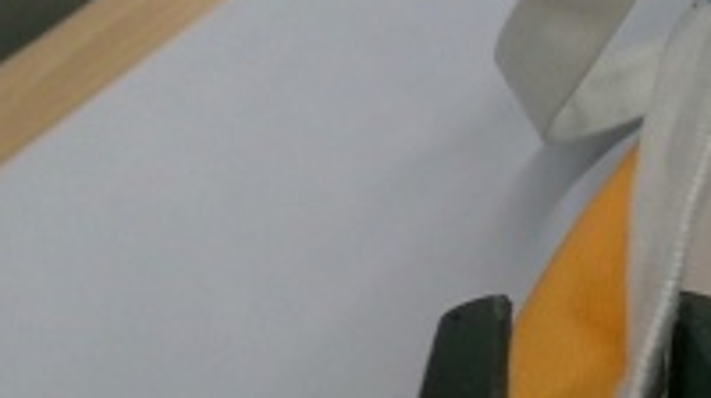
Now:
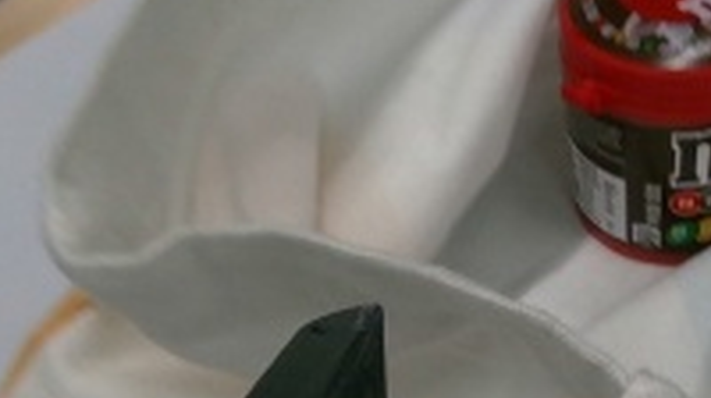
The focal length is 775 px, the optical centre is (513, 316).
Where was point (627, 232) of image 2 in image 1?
out of view
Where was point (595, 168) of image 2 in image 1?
out of view
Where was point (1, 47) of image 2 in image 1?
out of view
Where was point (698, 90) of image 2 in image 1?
out of view
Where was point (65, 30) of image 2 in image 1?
out of view
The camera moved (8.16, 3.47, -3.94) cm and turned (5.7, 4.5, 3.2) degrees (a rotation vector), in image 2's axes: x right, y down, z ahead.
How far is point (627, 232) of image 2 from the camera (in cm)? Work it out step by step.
Same point in image 1: out of view, so can't triangulate
Depth by eye ≈ 22.9 cm
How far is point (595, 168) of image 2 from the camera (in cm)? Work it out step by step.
Same point in image 1: out of view, so can't triangulate
Depth by eye ≈ 21.7 cm
